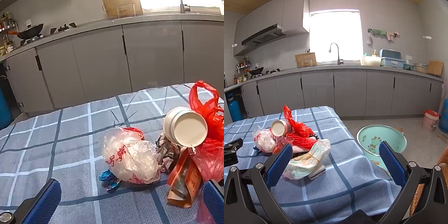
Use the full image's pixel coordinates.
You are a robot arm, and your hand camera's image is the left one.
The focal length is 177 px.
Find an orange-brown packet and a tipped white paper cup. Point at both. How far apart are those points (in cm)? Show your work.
Orange-brown packet: at (183, 184), depth ≈ 25.4 cm
Tipped white paper cup: at (185, 128), depth ≈ 24.8 cm
Offset across the image ≈ 8.5 cm
Depth offset = 25.4 - 24.8 = 0.6 cm
Distance = sqrt(offset across the image^2 + depth offset^2) = sqrt(8.5^2 + 0.6^2) = 8.5 cm
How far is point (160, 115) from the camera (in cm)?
49.2
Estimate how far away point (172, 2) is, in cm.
135.5
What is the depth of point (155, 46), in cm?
117.6
